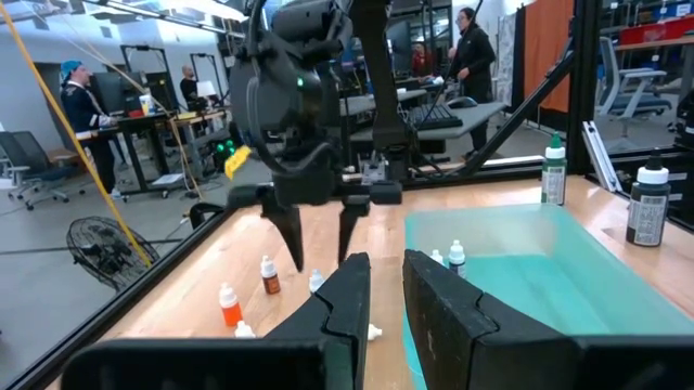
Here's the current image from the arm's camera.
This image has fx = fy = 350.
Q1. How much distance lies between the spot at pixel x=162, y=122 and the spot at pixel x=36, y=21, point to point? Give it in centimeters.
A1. It comes to 191.9 cm.

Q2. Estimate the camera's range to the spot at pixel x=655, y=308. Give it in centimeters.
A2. About 26.1 cm from the camera.

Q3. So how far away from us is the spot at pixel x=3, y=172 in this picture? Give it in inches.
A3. Roughly 151.0 in.

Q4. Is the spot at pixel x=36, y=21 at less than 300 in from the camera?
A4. Yep.

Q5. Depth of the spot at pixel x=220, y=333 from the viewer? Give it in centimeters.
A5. That's 38.3 cm.

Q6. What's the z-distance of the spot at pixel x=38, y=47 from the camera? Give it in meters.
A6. Roughly 3.820 m from the viewpoint.

